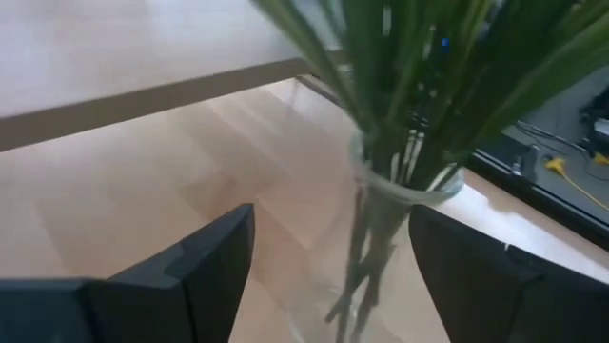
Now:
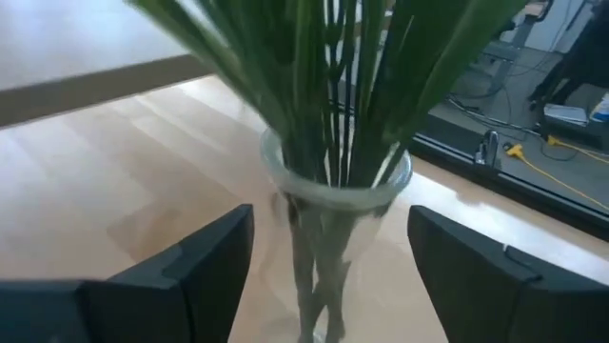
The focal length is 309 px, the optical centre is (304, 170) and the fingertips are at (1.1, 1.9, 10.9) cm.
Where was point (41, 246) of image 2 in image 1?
[128, 196]
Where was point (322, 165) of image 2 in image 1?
[389, 165]
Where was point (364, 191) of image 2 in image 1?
[420, 192]
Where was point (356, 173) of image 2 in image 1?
[415, 177]
